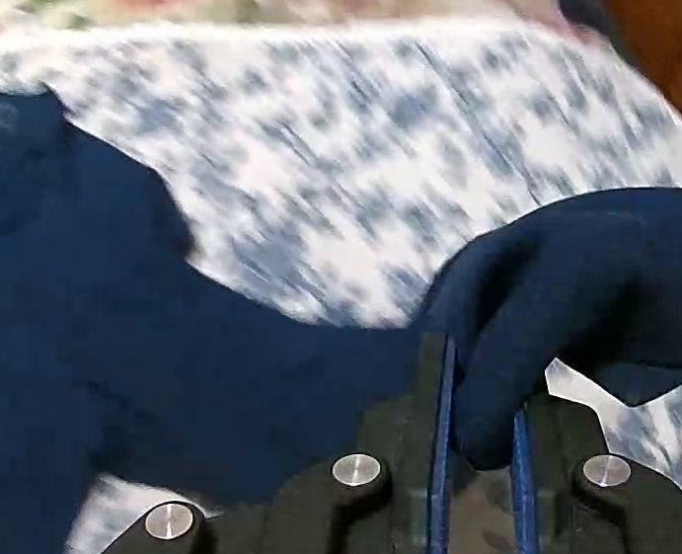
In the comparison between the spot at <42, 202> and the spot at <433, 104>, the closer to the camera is the spot at <42, 202>.
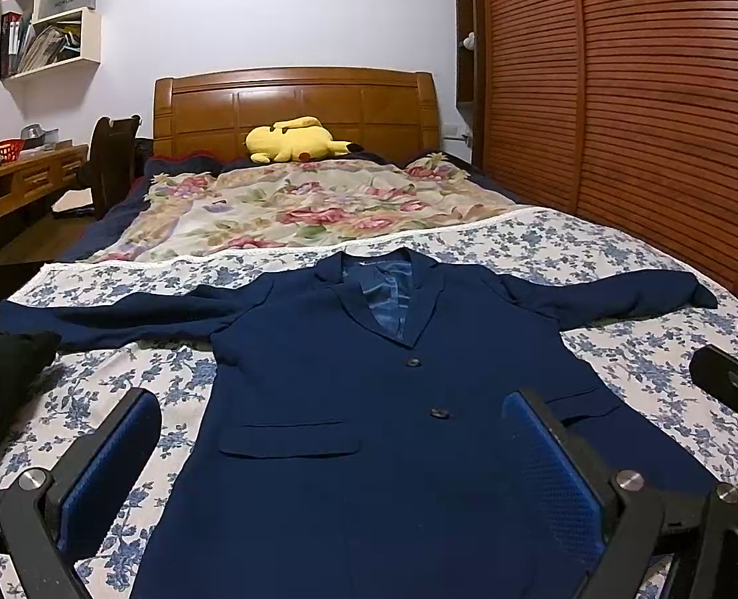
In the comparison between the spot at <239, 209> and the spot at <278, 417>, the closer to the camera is the spot at <278, 417>.
